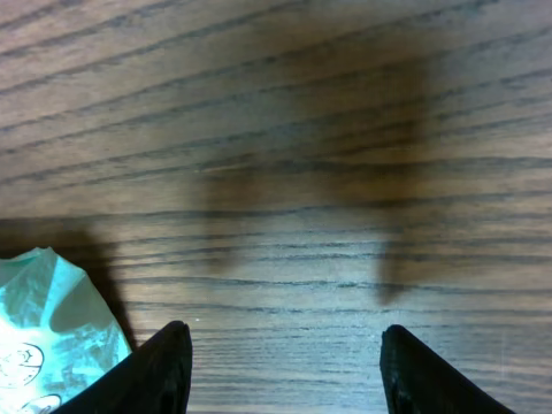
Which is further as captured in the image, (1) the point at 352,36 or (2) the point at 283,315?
(2) the point at 283,315

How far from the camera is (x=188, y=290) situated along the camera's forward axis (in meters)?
0.116

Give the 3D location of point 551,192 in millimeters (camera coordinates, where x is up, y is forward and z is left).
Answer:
(3, 86, -66)

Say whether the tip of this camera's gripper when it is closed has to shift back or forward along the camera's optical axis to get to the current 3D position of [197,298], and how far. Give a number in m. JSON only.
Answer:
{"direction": "forward", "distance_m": 0.021}

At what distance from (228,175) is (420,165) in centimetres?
4.9

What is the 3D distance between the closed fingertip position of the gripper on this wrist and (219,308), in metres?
0.030

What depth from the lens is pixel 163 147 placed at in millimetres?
99

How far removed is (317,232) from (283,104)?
3.5 cm

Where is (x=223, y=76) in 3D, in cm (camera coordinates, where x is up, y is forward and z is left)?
(3.1, 8.9, 1.2)

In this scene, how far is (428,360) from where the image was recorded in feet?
0.232

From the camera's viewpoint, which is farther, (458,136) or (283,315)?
(283,315)

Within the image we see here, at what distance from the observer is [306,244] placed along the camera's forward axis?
0.337 ft

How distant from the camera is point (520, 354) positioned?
0.104 metres

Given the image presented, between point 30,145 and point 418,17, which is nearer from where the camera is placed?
point 418,17

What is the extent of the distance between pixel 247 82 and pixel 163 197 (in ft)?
0.130

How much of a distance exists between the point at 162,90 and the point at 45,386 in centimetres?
8.1

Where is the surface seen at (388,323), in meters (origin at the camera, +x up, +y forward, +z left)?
(-0.034, 0.108, -0.033)

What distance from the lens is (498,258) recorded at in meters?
0.094

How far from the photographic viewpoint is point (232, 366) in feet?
0.409

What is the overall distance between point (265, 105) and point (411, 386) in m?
0.069

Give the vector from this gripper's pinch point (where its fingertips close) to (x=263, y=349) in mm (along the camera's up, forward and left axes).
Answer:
(-11, 25, 7)

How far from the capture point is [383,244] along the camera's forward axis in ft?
0.324

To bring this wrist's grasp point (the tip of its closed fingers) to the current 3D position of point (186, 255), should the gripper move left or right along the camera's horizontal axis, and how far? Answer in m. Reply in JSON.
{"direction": "left", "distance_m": 0.030}

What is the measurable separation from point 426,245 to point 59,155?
0.338 ft

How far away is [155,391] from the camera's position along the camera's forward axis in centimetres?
7.3
